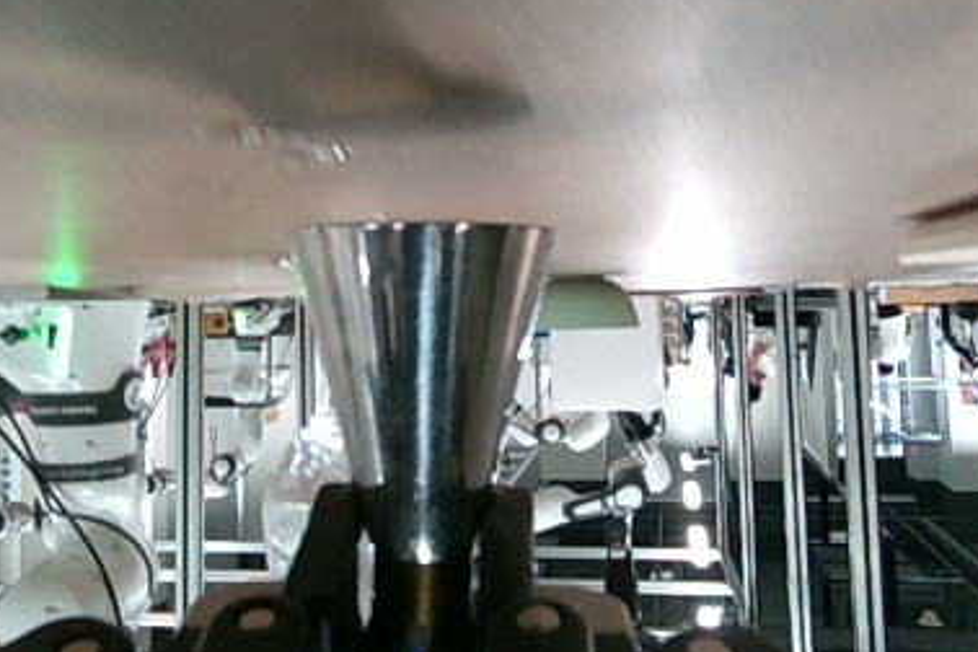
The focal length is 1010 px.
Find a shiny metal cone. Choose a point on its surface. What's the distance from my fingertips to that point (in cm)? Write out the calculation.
Where the fingertips would meet: pixel (421, 581), depth ≈ 16.4 cm
Shiny metal cone: pixel (420, 306), depth ≈ 13.0 cm
Forward = object depth - fingertip depth = 13.0 - 16.4 = -3.4 cm
Right of the fingertips ≈ 0.2 cm
Down from the fingertips ≈ -4.9 cm
Total distance = √(forward² + right² + down²) = √((-3.4)² + 0.2² + (-4.9)²) = 6.0 cm
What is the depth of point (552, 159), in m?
0.200
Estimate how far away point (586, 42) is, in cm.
11.2
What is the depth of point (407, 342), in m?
0.131
